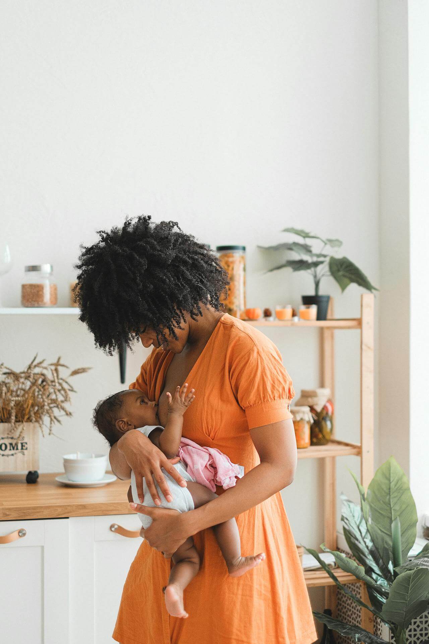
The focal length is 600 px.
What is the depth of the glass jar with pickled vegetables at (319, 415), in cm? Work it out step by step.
Edges: (311, 389), (323, 445)
True span ~ 23.6 cm
Span in the image = sqrt((323 - 311)**2 + (445 - 389)**2) = 57 px
Depth = focal length * true span / span in the image = 600 * 23.6 / 57 = 248.4 cm
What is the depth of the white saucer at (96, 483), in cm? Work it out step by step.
Edges: (55, 480), (116, 478)
True span ~ 22.5 cm
Span in the image = sqrt((116 - 55)**2 + (480 - 478)**2) = 61 px
Depth = focal length * true span / span in the image = 600 * 22.5 / 61 = 221.3 cm
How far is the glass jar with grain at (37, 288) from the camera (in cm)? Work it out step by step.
Edges: (39, 264), (39, 307)
True span ~ 16.3 cm
Span in the image = 307 - 264 = 43 px
Depth = focal length * true span / span in the image = 600 * 16.3 / 43 = 227.4 cm
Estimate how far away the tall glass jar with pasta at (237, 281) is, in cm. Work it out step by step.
Edges: (231, 245), (231, 315)
True span ~ 28.1 cm
Span in the image = 315 - 245 = 70 px
Depth = focal length * true span / span in the image = 600 * 28.1 / 70 = 240.9 cm
